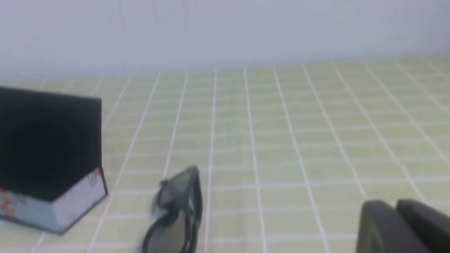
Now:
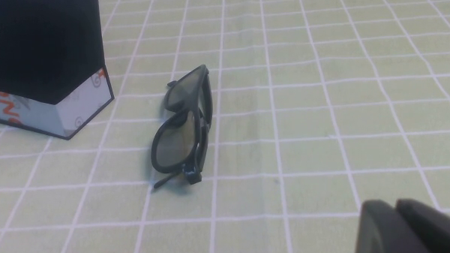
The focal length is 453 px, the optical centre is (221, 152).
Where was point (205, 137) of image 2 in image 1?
[195, 234]
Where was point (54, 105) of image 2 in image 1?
[50, 202]
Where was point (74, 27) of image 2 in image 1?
[76, 129]
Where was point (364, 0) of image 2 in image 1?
[342, 108]
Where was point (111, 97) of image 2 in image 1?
[105, 194]
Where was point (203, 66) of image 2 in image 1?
[194, 166]
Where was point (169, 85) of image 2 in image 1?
[161, 183]
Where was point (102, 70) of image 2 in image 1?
[98, 169]
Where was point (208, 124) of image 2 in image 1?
[198, 222]
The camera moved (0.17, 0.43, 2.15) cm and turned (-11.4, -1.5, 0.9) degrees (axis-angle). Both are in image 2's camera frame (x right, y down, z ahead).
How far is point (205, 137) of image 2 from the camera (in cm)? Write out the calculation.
Same point in image 1: (195, 234)
Lens distortion: small
Corrected for the turn = (195, 234) rotated by (11.4, 1.5, -0.9) degrees = (208, 143)
Shift in y = 143 - 137 = 6 px, too small to triangulate
Depth: about 35.8 cm
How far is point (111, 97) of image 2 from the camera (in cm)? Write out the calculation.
Same point in image 1: (105, 194)
Lens distortion: small
Corrected for the turn = (105, 194) rotated by (11.4, 1.5, -0.9) degrees = (117, 105)
Shift in y = 105 - 97 = 8 px, too small to triangulate
Depth: about 43.7 cm
